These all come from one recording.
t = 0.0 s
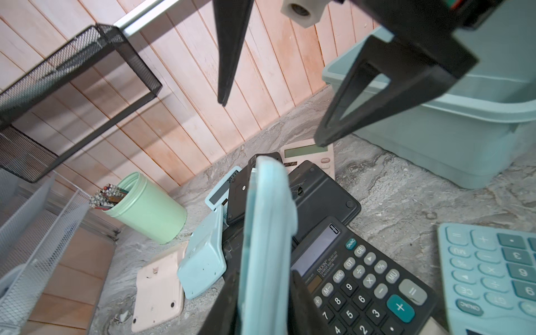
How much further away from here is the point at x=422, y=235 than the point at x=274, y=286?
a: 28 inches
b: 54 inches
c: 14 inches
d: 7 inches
d
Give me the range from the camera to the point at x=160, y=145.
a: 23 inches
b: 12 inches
a
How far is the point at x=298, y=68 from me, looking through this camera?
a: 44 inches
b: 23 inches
b
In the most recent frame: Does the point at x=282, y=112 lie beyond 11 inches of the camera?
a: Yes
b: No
a
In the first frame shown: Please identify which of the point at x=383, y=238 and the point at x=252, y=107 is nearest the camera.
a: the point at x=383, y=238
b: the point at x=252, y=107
a
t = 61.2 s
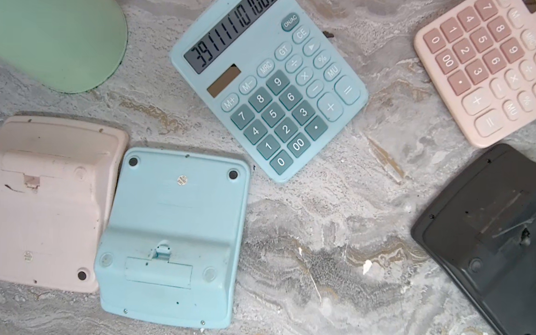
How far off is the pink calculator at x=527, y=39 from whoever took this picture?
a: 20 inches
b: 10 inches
b
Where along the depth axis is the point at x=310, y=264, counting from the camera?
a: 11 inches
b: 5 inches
a
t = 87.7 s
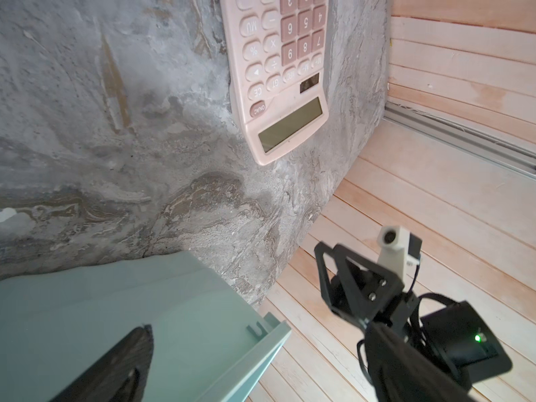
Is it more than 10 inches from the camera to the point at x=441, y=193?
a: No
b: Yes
b
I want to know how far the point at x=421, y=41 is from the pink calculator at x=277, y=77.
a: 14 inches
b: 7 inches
a
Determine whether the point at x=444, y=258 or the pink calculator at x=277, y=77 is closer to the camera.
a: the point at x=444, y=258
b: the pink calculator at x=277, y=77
b
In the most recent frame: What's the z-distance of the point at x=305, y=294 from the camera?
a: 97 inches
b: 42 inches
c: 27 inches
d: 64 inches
c
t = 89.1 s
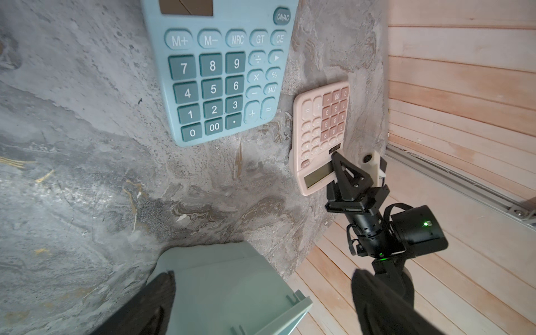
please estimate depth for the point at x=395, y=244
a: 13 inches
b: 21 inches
a
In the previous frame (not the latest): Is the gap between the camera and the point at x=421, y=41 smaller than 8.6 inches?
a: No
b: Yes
a
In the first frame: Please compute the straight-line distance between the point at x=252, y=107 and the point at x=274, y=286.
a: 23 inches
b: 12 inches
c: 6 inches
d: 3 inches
a
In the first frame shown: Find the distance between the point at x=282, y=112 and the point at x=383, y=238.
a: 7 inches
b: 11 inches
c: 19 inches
c
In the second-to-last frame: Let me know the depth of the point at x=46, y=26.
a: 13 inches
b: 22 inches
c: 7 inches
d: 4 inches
d
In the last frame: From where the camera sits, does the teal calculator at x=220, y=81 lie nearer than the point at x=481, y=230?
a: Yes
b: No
a
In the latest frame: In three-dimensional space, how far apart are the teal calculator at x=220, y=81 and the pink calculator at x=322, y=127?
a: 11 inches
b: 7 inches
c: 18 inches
b
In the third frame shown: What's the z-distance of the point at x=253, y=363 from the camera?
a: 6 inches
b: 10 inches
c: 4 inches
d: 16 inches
a
